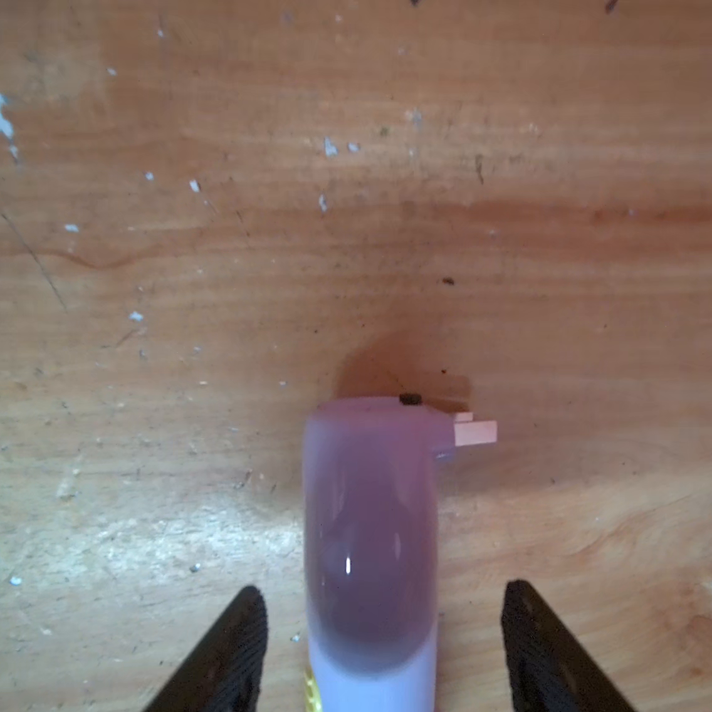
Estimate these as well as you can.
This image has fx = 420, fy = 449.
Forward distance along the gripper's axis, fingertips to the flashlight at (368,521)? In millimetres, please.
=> 13 mm
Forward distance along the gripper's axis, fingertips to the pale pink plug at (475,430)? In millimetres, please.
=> 48 mm
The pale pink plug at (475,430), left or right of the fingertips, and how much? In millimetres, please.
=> right 27 mm
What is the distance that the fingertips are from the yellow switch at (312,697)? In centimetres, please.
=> 4.1 cm
